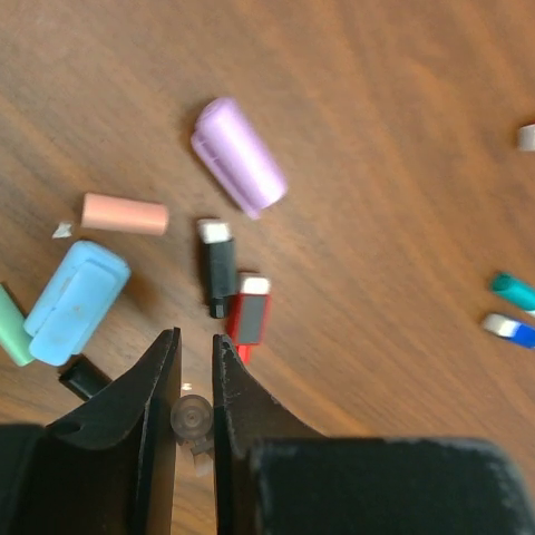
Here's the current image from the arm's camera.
the lilac cap at [227, 144] real width (centimetres)	2.1
the lilac cap at [227, 144] len (centimetres)	4.0
farther from camera (the teal cap at [507, 287] vs the lilac cap at [227, 144])	teal cap
